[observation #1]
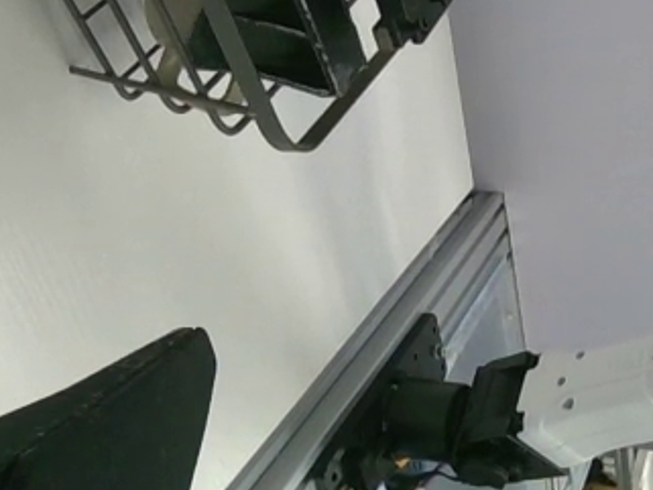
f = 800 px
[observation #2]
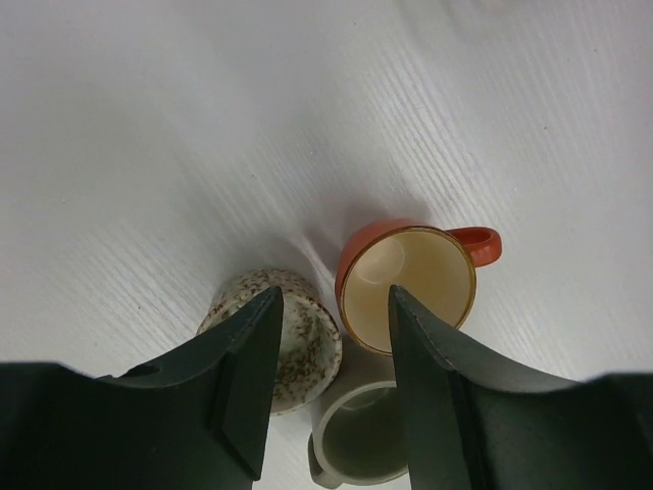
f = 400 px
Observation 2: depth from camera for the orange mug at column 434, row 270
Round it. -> 0.19 m or so.
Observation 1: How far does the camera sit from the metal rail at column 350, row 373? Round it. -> Depth: 0.59 m.
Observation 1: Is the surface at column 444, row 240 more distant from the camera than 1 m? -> no
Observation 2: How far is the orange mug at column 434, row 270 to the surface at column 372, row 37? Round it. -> The distance is about 0.12 m.
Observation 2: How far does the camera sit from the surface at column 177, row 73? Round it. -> The depth is 0.18 m.
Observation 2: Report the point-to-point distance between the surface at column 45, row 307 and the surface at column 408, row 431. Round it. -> I'd say 0.20 m.
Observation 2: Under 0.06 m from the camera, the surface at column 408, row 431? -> no
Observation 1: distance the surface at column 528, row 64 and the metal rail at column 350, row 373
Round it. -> Straight line: 0.36 m.
